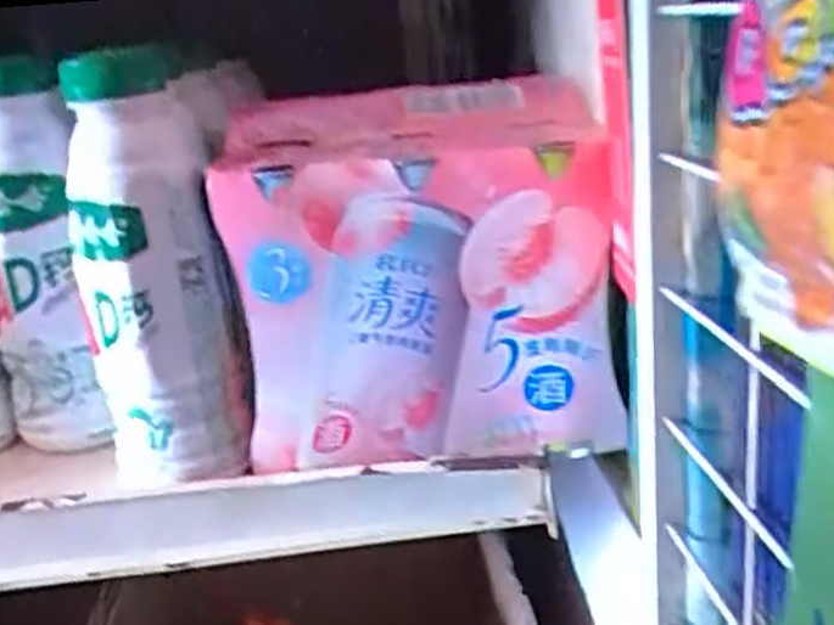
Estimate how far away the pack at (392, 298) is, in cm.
42.1
